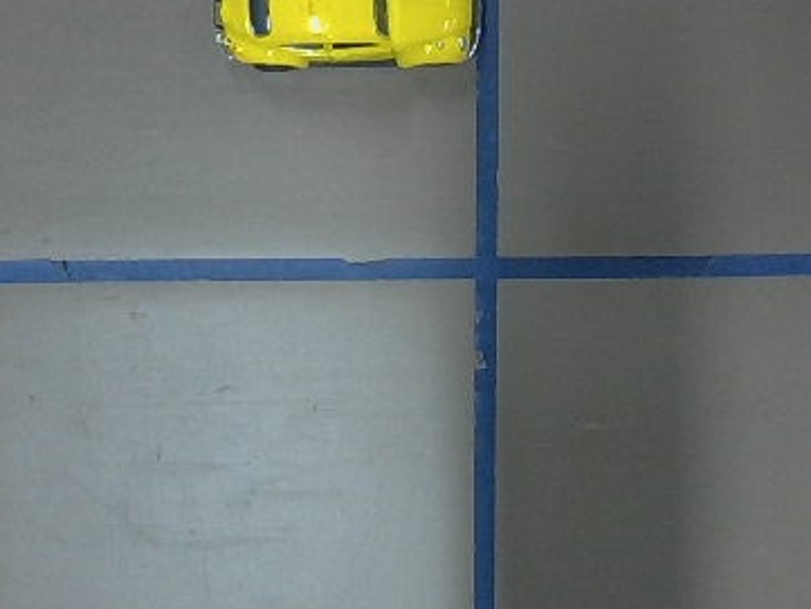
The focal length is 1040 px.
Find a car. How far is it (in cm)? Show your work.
Pixel: (288, 10)
Opposite edges: (214, 12), (479, 5)
Span in pixels = √((479 − 214)² + (12 − 5)²) = 265 px
Actual span ≈ 11.2 cm
Distance = focal length × actual span / span in pixels = 1040 × 11.2 / 265 = 44.0 cm
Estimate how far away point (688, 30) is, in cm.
45.7
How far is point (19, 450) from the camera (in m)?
0.484
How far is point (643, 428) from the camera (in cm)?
48.5
